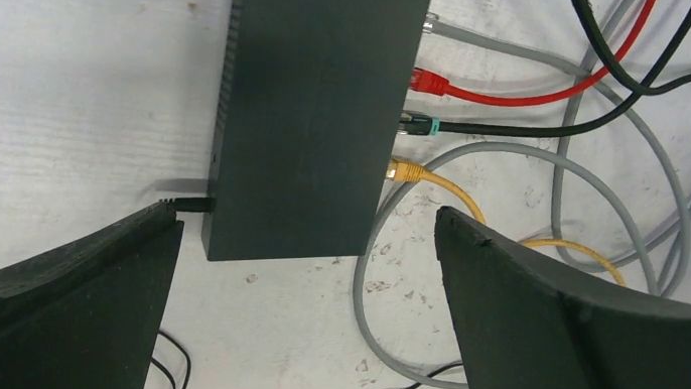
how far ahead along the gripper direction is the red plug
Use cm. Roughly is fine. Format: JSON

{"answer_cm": 12}

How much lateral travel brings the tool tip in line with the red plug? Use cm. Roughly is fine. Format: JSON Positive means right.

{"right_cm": 7}

